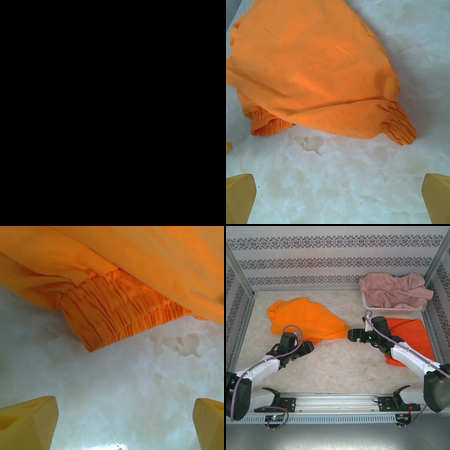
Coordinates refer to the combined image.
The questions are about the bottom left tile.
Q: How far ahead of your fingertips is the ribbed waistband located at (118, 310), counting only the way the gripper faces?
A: 58mm
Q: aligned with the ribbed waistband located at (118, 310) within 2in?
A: yes
